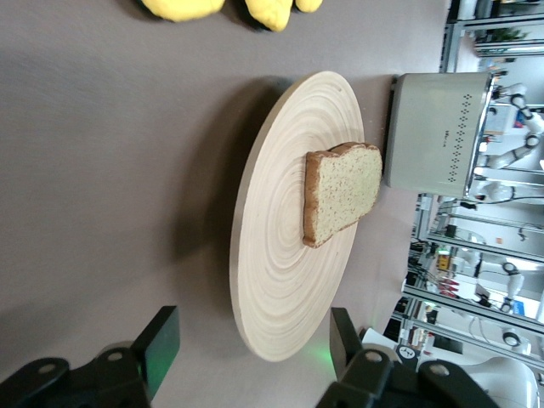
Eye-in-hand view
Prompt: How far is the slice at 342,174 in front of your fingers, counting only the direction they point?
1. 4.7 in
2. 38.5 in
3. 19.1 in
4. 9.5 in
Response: 4

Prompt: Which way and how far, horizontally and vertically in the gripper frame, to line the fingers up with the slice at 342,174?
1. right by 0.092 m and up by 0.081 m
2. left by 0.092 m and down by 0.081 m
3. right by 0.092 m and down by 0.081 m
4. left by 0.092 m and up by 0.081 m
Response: 1

